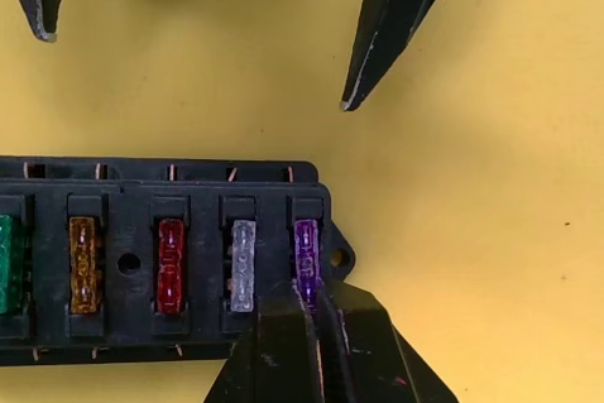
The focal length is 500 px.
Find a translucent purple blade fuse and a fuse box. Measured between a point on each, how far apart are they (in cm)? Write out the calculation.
Translucent purple blade fuse: at (244, 229), depth ~ 11.2 cm
Fuse box: at (36, 260), depth ~ 11.1 cm
Gap in the image plane ~ 4.8 cm
Depth gap = 11.2 - 11.1 = 0.1 cm
Straight-line distance = sqrt(gap in the image plane**2 + depth gap**2) = sqrt(4.8**2 + 0.1**2) = 4.8 cm
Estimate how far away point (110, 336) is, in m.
0.113
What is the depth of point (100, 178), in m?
0.125
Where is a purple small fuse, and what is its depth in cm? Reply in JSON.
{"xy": [306, 229], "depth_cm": 11.4}
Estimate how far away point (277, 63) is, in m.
0.137
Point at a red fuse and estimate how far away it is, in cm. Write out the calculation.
Position in the image: (171, 229)
Edges: (168, 314), (172, 219)
Apparent size = sqrt((172 - 168)**2 + (314 - 219)**2) = 95 px
Physical size ~ 2.2 cm
Depth = focal length * physical size / apparent size = 500 * 2.2 / 95 = 11.6 cm
